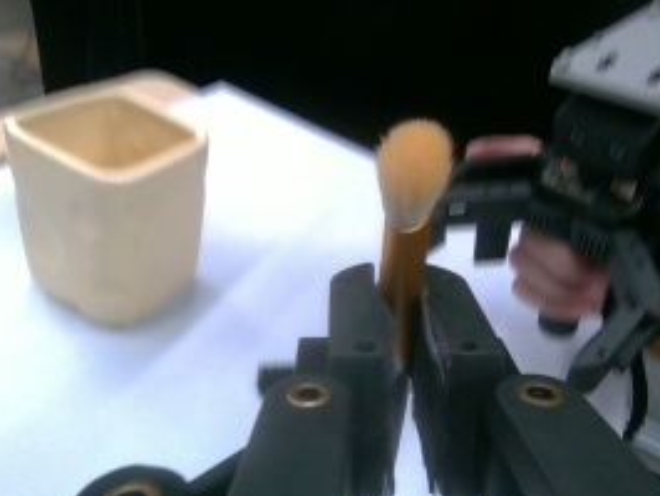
A puck slides from the cup horizontally toward the left border of the image. Will it go over the image's central vertical line? No
If the photo were rotated a quarter turn clockwise, would the cup end up nearer the top or bottom? Top
